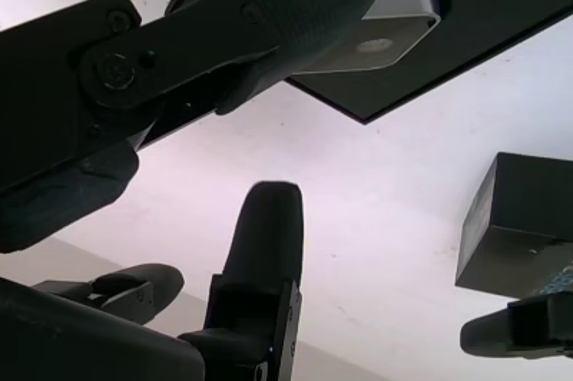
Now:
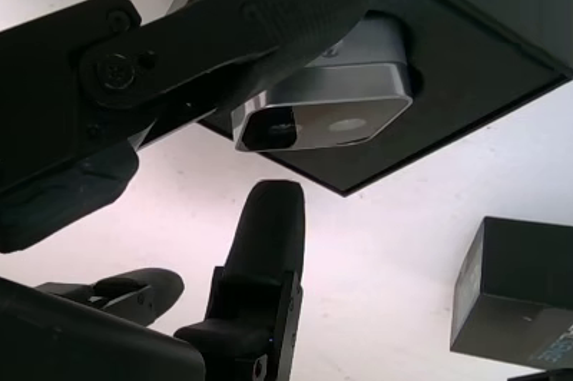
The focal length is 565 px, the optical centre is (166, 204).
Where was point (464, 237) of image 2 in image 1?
[477, 173]
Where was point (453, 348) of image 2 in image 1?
[458, 283]
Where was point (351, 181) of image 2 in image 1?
[373, 107]
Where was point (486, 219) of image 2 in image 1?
[499, 155]
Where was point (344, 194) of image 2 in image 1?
[364, 121]
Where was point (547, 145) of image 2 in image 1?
[566, 77]
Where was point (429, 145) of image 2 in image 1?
[451, 69]
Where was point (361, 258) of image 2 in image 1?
[373, 196]
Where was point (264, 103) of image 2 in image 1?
hidden
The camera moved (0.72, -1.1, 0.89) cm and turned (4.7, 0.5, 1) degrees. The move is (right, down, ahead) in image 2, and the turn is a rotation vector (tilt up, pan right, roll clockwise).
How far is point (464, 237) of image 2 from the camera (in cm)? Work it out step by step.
Same point in image 1: (477, 173)
Lens distortion: small
Corrected for the turn = (477, 173) rotated by (-4.7, -0.5, -1) degrees = (470, 214)
Disparity in y = 214 - 237 = -23 px
Pixels from centre = 214 - 204 = 10 px
Depth = (focal length × move down - pixels from centre × move ahead) / disparity = (565 × (-1.1) - 10 × 0.89) / (-23) = (-621.5 - 8.9) / (-23) = -630.4 / (-23) = 27.4 cm
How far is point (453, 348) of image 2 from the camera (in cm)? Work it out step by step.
Same point in image 1: (458, 283)
Lens distortion: small
Corrected for the turn = (458, 283) rotated by (-4.7, -0.5, -1) degrees = (458, 325)
Disparity in y = 325 - 348 = -23 px
Pixels from centre = 325 - 204 = 121 px
Depth = (focal length × move down - pixels from centre × move ahead) / disparity = (565 × (-1.1) - 121 × 0.89) / (-23) = (-621.5 - 107.69) / (-23) = -729.19 / (-23) = 31.7 cm
